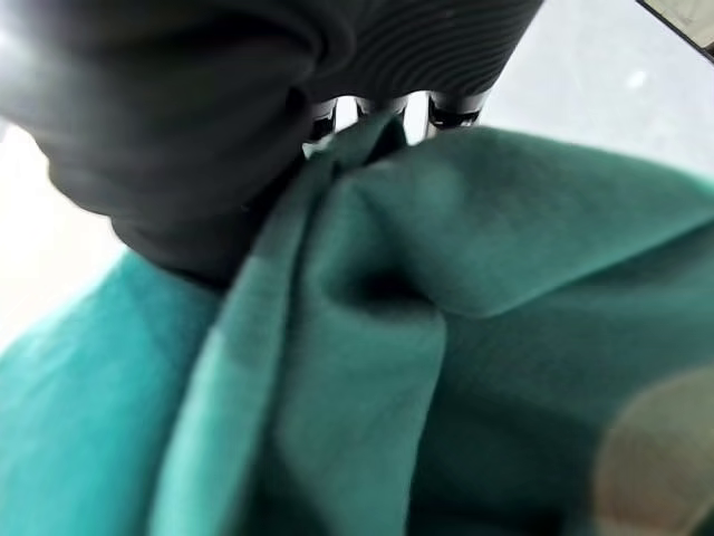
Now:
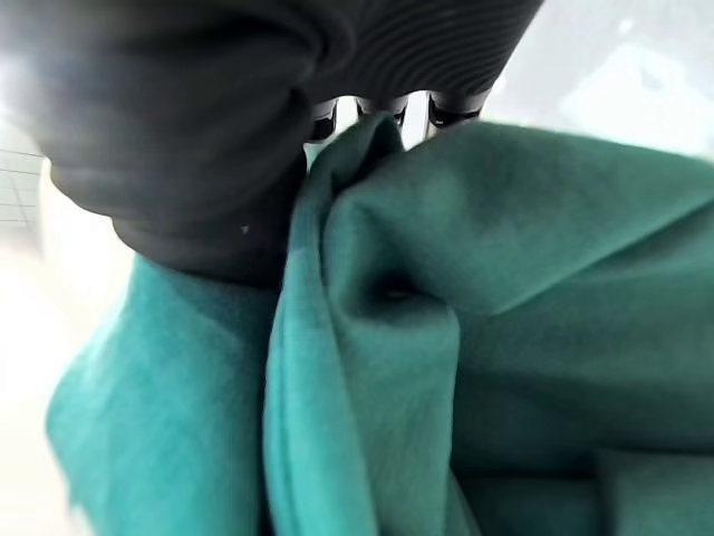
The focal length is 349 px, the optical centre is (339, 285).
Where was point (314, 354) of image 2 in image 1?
moved
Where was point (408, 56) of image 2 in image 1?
on the gripper
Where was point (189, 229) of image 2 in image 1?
on the gripper
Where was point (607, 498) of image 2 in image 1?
out of view
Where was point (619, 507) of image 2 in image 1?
out of view
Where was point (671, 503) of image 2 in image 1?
out of view
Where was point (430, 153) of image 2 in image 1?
on the gripper
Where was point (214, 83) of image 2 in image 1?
on the gripper
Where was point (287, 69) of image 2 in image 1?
on the gripper
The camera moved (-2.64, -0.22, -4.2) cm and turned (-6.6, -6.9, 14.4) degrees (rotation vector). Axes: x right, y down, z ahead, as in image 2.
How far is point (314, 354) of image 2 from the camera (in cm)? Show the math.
Same point in image 1: it moved, so can't triangulate
Depth by eye ≈ 5.8 cm
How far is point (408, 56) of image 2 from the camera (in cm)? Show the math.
Same point in image 1: it moves with the camera, so can't triangulate
Depth by eye ≈ 6.9 cm
